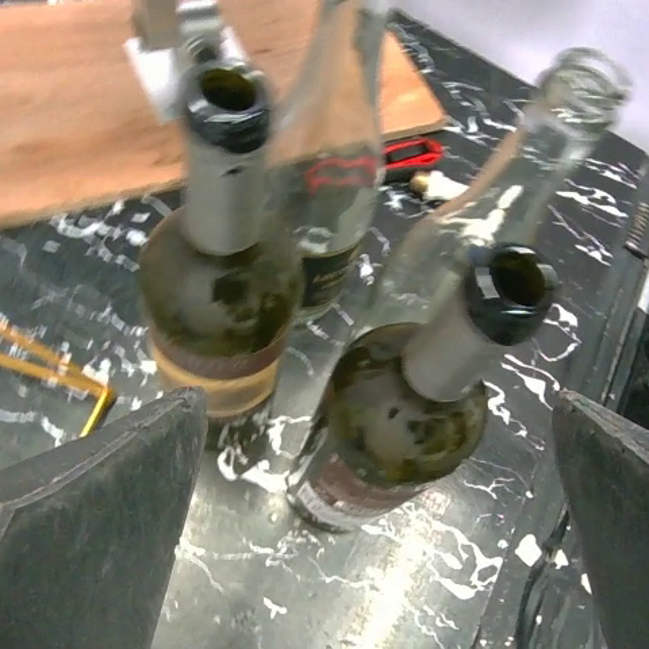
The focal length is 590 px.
the wine bottle at column 498, row 212 left/right of gripper: right
the wooden board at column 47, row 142 approach depth from the fingertips: 0.330 m
the wine bottle at column 498, row 212 axial distance ahead of gripper: 0.126 m
the wooden board offset from gripper (L/R): left: 0.268 m
